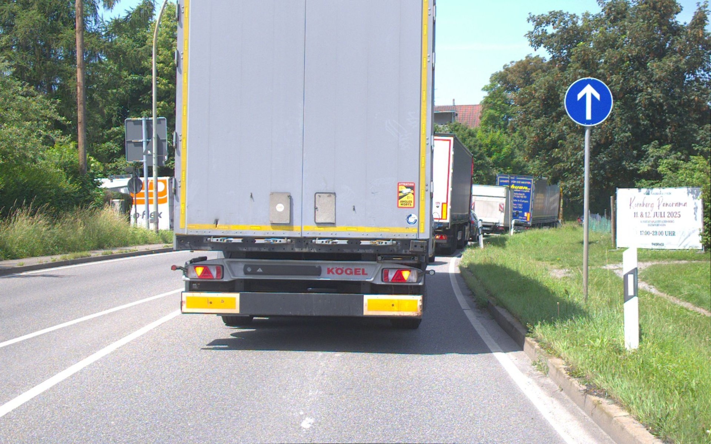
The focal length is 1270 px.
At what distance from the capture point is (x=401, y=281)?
12.5 m

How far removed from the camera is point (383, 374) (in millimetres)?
11242

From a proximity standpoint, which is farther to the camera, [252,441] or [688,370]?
[688,370]

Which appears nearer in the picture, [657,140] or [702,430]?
[702,430]

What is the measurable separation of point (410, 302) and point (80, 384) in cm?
354

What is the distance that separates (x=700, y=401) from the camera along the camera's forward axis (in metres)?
8.39

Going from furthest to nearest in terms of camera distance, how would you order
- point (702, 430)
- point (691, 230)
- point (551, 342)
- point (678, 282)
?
point (691, 230) → point (678, 282) → point (551, 342) → point (702, 430)

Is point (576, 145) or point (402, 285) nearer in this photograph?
point (402, 285)

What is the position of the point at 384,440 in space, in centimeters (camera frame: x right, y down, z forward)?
(20, 142, 813)

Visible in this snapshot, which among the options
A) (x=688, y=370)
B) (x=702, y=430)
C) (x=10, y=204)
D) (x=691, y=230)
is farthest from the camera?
(x=691, y=230)

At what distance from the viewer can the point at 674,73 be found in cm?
3888

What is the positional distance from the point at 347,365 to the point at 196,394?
2.39 meters

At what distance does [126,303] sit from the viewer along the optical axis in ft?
59.8

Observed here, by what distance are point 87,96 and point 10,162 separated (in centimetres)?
1398

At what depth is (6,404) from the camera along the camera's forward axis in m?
9.28

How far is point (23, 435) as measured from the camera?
8146mm

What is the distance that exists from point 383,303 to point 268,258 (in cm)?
149

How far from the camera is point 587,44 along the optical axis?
50100 mm

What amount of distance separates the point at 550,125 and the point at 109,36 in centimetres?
1687

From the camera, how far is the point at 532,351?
516 inches

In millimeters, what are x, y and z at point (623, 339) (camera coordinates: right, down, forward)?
(2485, 1110, 11660)

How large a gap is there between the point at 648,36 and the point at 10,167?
792 inches

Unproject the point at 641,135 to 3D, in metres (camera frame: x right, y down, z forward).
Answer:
(9.28, -2.60, 40.74)
